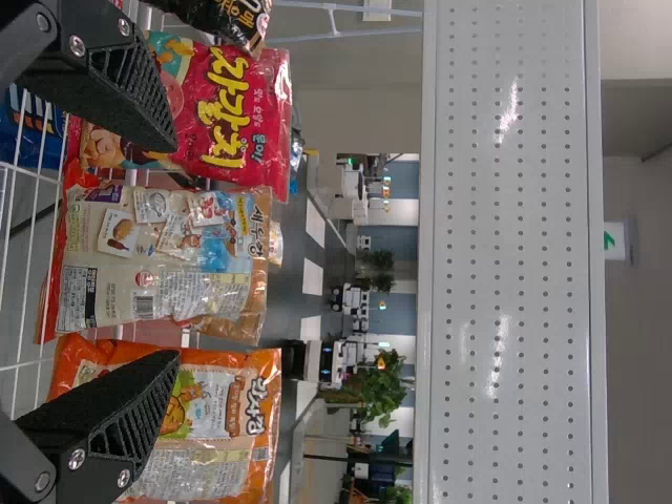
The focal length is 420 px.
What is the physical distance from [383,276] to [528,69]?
8.611 metres

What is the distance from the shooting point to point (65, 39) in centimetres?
9.7

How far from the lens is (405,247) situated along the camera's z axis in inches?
352.59

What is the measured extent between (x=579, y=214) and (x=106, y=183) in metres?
0.479

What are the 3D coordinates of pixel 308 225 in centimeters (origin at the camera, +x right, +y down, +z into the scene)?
(-50.4, -37.8, 642.7)

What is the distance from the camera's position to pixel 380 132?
214.1cm

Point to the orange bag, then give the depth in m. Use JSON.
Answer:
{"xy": [226, 408], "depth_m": 0.415}

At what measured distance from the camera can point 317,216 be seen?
7.239 m

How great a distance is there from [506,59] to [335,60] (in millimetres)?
1423

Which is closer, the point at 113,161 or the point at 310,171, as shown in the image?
the point at 113,161

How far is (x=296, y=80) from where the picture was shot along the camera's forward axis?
1756 millimetres

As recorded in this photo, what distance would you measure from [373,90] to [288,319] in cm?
391.5

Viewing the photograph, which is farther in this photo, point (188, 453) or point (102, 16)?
point (188, 453)

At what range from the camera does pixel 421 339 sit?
437 millimetres

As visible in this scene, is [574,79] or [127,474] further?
[574,79]

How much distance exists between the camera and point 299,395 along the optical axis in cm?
575.2

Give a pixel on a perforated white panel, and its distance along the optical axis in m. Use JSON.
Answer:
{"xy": [509, 253], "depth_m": 0.438}

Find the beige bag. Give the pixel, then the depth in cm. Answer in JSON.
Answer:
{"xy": [156, 261], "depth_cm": 37.9}

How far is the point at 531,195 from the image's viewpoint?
44.2 cm

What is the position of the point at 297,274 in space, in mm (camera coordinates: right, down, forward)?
(-590, 343, 5684)
